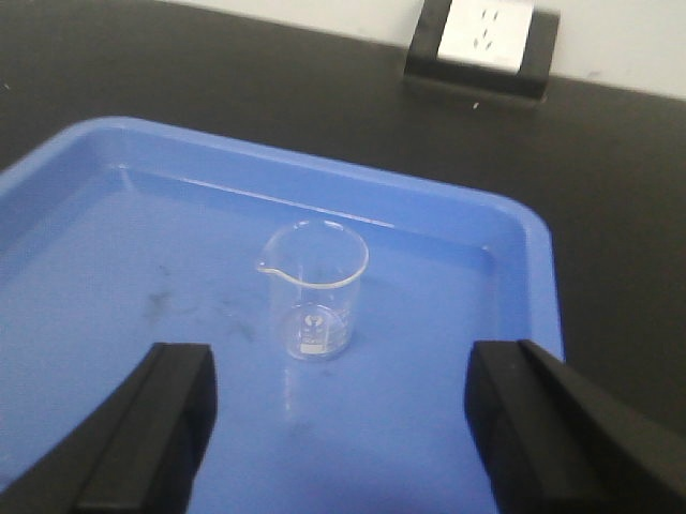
Prompt: Which of these is closer to the viewer: the spot at pixel (288, 405) or the spot at pixel (436, 111)?
Response: spot at pixel (288, 405)

Prompt: In this image, which is closer: the spot at pixel (333, 184) or the spot at pixel (438, 71)?
Response: spot at pixel (333, 184)

Prompt: So how far is the spot at pixel (333, 184) from the spot at pixel (436, 111) in inches? Digits only.
Response: 7.9

Prompt: Please tell me the depth of the spot at pixel (519, 453) as seen from the camera. [inches] Digits only.
Response: 3.2

Prompt: In this picture, how far from the camera is the spot at pixel (72, 360) in inches? Digits only.
Response: 10.4

